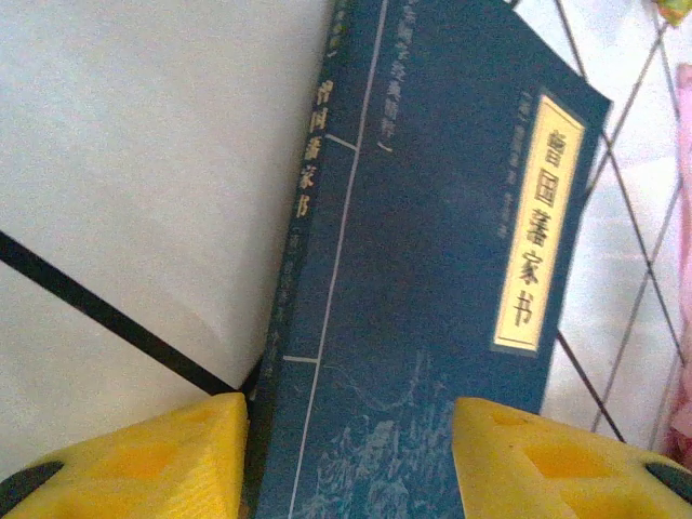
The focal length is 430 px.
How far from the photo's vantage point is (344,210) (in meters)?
0.10

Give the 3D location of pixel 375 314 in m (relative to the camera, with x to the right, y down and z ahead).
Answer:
(0.008, 0.013, 0.107)

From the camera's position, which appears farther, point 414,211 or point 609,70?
point 609,70

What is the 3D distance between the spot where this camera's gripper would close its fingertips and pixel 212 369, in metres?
0.03

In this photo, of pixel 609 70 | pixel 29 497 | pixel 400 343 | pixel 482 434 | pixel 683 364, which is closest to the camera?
pixel 29 497

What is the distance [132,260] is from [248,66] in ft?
0.17

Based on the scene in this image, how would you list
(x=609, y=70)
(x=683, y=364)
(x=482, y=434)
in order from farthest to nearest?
(x=683, y=364), (x=609, y=70), (x=482, y=434)

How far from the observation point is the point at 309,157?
3.88 inches

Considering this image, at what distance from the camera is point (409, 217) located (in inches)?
4.41

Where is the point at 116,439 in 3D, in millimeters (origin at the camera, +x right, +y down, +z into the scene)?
(-38, 30, 71)

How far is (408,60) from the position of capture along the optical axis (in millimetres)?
108

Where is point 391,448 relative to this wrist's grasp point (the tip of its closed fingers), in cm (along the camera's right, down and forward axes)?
(1.1, 1.5, 2.0)

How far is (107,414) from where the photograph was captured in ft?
0.27

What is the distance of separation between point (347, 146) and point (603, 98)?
0.14m

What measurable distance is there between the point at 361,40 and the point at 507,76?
61 millimetres

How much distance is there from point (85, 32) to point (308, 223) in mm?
54

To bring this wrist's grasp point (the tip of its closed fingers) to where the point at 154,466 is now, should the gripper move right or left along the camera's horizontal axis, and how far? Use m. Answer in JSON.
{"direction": "left", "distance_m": 0.034}

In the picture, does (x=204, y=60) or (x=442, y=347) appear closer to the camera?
(x=204, y=60)

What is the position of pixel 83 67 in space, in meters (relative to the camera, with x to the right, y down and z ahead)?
(-0.048, -0.036, 0.078)

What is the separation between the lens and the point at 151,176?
86 mm

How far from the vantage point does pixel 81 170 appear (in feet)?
0.26

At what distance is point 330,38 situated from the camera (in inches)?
4.11

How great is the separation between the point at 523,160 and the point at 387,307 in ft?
0.26

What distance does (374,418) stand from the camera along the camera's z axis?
0.11 m

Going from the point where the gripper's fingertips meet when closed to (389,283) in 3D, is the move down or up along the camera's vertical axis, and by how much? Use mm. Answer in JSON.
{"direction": "up", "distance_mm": 29}
